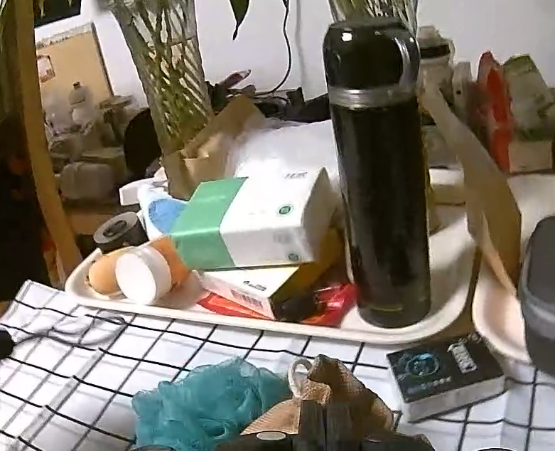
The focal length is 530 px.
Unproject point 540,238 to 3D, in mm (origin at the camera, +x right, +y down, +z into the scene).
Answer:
(196, 6, 366)

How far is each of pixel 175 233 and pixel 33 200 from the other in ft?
1.533

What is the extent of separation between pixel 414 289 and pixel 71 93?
114.2 centimetres

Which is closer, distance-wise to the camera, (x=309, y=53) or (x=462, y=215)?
(x=462, y=215)

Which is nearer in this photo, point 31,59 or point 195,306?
point 195,306

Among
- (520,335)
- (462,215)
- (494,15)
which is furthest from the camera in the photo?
(494,15)

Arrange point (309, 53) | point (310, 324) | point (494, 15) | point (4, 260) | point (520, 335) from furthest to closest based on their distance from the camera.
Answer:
point (309, 53) > point (494, 15) > point (4, 260) > point (310, 324) > point (520, 335)

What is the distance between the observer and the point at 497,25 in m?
0.836

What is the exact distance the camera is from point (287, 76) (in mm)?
1135

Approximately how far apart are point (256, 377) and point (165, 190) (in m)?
0.460

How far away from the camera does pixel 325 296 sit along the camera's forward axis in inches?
18.17

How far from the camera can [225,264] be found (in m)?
0.483

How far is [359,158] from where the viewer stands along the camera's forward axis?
0.368m

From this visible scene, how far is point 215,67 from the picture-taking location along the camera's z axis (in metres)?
1.185

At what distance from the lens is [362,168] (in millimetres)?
371

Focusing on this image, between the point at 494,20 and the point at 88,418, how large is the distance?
0.864 m

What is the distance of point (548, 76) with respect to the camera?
80.7 cm

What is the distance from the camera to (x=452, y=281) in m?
0.448

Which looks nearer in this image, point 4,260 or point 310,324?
point 310,324

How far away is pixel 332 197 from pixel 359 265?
3.57 inches

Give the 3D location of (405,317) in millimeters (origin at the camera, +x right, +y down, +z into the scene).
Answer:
(104, 74, 420)

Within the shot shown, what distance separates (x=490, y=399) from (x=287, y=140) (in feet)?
1.201

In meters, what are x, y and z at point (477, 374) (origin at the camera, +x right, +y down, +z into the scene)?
(0.134, 0.099, 0.331)
